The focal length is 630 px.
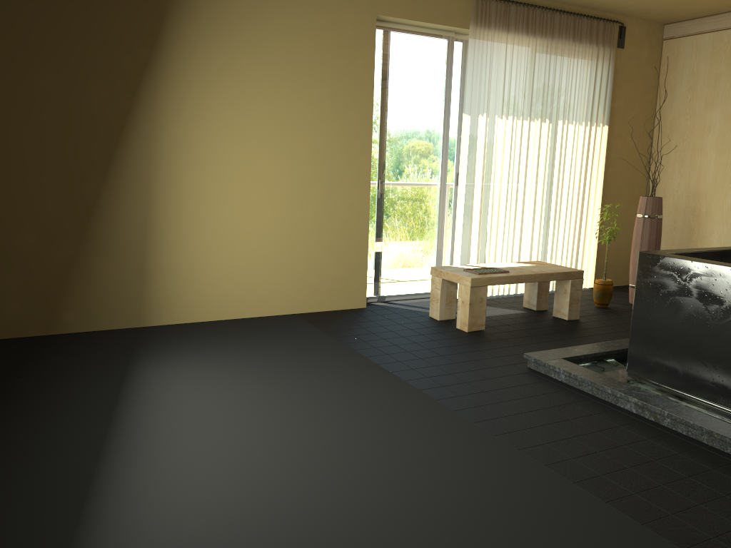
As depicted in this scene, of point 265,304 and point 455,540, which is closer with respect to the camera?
point 455,540

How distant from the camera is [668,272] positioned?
3.38 meters

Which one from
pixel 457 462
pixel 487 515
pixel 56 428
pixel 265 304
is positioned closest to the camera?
pixel 487 515

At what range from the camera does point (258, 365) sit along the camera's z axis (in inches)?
145

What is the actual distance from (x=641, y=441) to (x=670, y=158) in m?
4.39

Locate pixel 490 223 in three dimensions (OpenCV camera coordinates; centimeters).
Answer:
(112, -36, 568)

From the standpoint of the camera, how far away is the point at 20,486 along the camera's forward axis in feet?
7.44

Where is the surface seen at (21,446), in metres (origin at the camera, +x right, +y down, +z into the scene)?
(-1.40, 0.74, 2.57)

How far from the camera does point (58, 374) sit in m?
3.42

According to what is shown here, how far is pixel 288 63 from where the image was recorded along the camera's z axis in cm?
461

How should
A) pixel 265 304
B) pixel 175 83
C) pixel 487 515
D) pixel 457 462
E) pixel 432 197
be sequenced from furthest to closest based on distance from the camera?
pixel 432 197 > pixel 265 304 > pixel 175 83 > pixel 457 462 > pixel 487 515

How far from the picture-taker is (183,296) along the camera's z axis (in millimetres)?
4518

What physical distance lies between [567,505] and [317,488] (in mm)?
904

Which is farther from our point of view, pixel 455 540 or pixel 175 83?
pixel 175 83

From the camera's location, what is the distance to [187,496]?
88.2 inches

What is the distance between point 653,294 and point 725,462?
1.06 metres

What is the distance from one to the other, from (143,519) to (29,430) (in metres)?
0.96

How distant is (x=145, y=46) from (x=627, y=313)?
4.27 metres

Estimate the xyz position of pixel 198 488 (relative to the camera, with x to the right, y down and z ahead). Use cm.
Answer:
(-61, 81, 229)

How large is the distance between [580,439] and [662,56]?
198 inches

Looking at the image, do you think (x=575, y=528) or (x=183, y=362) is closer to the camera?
(x=575, y=528)

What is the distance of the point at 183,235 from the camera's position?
4.45 meters

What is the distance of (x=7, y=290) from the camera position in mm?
3989
